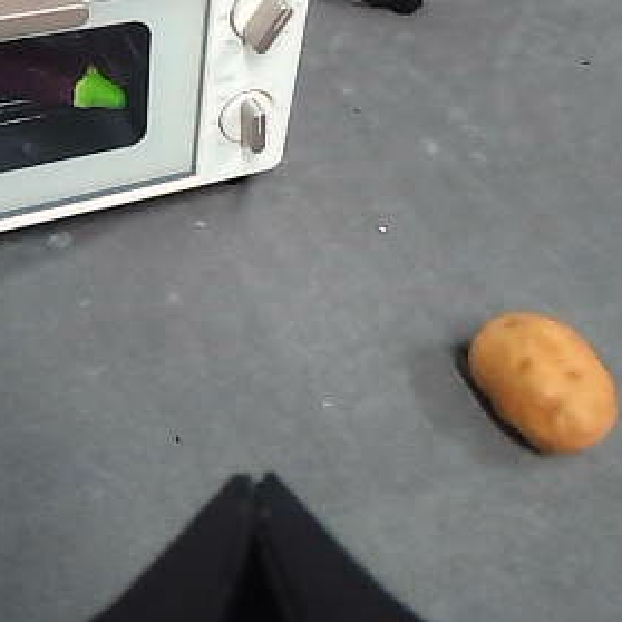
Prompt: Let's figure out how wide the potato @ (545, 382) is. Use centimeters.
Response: Just about 6.2 centimeters.

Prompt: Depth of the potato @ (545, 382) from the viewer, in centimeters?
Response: I'd estimate 55.0 centimeters.

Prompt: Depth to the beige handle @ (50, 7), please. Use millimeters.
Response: I'd estimate 489 millimeters.

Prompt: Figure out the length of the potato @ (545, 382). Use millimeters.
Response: About 89 millimeters, I think.

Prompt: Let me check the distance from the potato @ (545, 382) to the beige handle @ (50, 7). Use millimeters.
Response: ~322 millimeters

